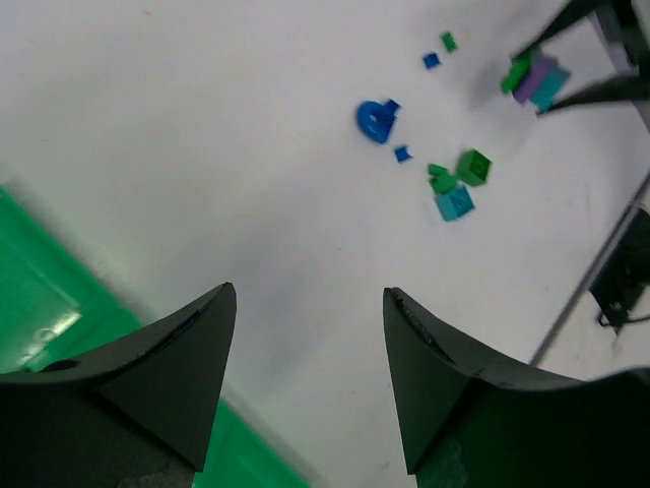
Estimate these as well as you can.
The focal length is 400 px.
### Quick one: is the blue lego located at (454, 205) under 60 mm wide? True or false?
True.

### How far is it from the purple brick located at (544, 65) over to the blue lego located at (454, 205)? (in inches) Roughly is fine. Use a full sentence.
The segment joining the purple brick located at (544, 65) and the blue lego located at (454, 205) has a length of 6 in.

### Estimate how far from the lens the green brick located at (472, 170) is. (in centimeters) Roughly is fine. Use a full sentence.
From the lens, the green brick located at (472, 170) is about 46 cm away.

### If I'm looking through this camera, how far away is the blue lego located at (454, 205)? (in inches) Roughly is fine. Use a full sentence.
The blue lego located at (454, 205) appears at a camera distance of 17 in.

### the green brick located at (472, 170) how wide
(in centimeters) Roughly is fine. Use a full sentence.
Side to side, the width of the green brick located at (472, 170) is about 4 cm.

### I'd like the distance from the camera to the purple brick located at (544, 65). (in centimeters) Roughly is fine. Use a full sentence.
The range from the camera to the purple brick located at (544, 65) is 39 cm.

